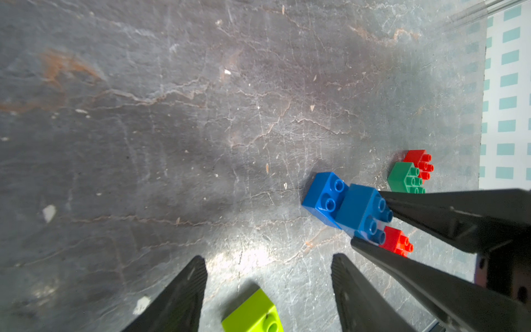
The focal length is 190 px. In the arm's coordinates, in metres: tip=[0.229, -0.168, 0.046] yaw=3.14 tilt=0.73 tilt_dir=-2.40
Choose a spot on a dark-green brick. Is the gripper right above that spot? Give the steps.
Dark-green brick: at (405, 178)
Going straight down, the gripper lands at: (237, 242)
Error right in the image ≈ 0.205 m
Error up in the image ≈ 0.032 m
Image right, in the arm's axes = (cos(yaw), sin(yaw)) = (cos(3.14), sin(3.14)) = (-1.000, 0.002)
Image up, in the arm's axes = (-sin(yaw), cos(yaw)) = (-0.002, -1.000)
Move = error right * image right + error up * image up = 0.205 * (-1.000, 0.002) + 0.032 * (-0.002, -1.000) = (-0.205, -0.032) m
Goal = tip + move = (0.229, -0.168) + (-0.205, -0.032) = (0.024, -0.200) m
Length of the move = sqrt((-0.205)^2 + (-0.032)^2) = 0.207 m
Lined up (within 0.02 m)? 0.207 >= 0.02, so no
